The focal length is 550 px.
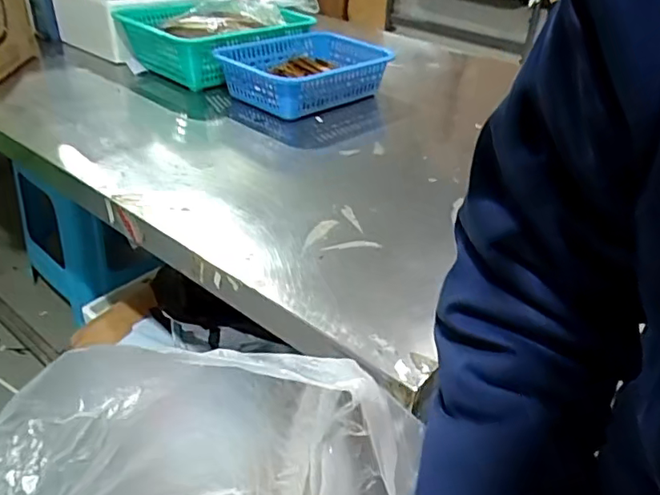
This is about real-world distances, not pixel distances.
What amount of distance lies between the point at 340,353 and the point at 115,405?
195mm

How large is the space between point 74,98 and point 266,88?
0.305 m

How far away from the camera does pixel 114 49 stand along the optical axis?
1.003 meters

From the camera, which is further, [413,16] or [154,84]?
[413,16]

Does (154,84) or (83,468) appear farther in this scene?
(154,84)

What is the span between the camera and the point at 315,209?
71.4 centimetres

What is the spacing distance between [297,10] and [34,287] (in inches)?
39.55

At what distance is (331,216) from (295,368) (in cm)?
34.5

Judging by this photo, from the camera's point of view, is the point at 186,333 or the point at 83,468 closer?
the point at 83,468

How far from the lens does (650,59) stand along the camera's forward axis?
0.647 feet

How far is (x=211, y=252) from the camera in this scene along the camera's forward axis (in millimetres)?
614

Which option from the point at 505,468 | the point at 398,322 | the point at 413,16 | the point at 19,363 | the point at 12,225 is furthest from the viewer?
the point at 413,16

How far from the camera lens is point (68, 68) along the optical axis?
99.8cm

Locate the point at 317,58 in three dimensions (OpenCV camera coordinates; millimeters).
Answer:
(-22, -350, 1024)

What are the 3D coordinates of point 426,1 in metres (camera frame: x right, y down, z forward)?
(0.316, -0.804, 1.793)

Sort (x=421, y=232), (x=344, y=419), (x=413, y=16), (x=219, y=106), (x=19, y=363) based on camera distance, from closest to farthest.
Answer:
(x=344, y=419) < (x=421, y=232) < (x=219, y=106) < (x=19, y=363) < (x=413, y=16)

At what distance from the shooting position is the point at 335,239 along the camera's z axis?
0.650 metres

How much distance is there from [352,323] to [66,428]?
25.6 cm

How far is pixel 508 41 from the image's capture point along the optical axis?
5.939ft

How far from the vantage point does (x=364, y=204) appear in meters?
0.717

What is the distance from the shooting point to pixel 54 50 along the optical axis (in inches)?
41.09

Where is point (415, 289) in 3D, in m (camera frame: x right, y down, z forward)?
(0.093, 0.045, 0.593)

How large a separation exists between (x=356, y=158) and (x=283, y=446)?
490 millimetres
